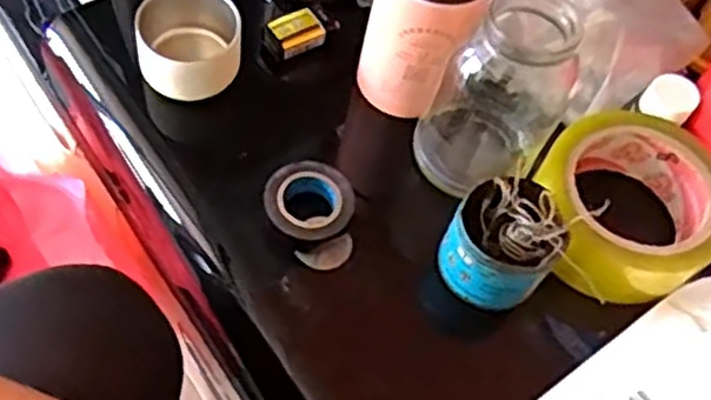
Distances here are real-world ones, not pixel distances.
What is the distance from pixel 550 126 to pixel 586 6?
93mm

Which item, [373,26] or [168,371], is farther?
[373,26]

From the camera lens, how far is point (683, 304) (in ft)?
1.58

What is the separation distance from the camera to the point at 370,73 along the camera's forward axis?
517mm

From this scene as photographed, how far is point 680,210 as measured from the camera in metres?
0.52

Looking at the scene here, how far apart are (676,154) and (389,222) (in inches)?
7.82

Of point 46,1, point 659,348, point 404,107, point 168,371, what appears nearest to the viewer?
point 168,371

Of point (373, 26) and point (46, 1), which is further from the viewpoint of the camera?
point (46, 1)

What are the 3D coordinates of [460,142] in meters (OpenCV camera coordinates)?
(0.060, -0.033, 0.484)

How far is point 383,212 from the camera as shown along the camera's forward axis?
610mm

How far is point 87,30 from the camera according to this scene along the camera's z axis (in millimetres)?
566

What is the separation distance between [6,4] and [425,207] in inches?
16.09

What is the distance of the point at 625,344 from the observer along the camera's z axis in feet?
1.54

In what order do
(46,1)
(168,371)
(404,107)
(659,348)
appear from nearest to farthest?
(168,371)
(659,348)
(404,107)
(46,1)

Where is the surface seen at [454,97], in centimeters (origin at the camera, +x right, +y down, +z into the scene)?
(5.5, -5.8, 46.6)

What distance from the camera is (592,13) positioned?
51.2 cm

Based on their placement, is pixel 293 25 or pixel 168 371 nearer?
pixel 168 371

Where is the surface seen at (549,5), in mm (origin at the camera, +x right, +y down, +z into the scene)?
(98, -101, 434)

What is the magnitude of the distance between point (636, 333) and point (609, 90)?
150 mm

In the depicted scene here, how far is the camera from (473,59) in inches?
17.51

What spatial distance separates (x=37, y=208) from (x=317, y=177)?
27.0cm

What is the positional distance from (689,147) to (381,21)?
19.1cm

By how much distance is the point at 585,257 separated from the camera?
0.47 meters
